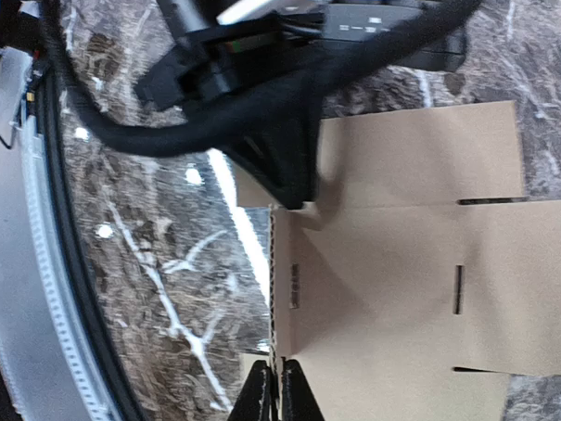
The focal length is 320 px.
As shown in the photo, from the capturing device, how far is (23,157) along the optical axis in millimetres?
374

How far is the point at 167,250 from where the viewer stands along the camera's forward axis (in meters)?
0.251

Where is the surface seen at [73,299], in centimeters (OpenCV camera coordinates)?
(-24.2, 10.5, 30.9)

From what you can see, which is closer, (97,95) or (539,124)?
(539,124)

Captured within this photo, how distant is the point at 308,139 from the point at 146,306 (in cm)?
20.8

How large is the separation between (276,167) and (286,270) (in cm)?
7.0

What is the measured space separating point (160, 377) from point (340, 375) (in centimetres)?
17.1

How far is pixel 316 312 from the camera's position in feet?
0.660

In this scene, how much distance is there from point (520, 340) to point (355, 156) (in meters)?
0.162

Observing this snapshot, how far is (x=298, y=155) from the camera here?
16.0 cm

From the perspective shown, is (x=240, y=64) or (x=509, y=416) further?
(x=509, y=416)

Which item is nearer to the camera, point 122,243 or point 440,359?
point 440,359

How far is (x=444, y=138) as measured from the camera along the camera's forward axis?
0.173 meters

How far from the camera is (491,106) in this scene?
160 millimetres

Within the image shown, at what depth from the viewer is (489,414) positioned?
15.2 cm

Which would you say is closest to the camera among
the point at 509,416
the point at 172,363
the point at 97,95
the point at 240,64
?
the point at 240,64

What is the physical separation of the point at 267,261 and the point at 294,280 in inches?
0.93

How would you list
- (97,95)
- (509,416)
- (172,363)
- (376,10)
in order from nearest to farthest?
1. (376,10)
2. (509,416)
3. (172,363)
4. (97,95)

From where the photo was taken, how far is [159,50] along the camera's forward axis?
26.6cm

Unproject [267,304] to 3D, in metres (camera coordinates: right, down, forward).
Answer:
(-0.009, 0.066, 0.216)

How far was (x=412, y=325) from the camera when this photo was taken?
0.582 feet

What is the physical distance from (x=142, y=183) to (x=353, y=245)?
189 millimetres

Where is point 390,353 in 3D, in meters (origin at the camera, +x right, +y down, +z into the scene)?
(0.071, 0.092, 0.181)
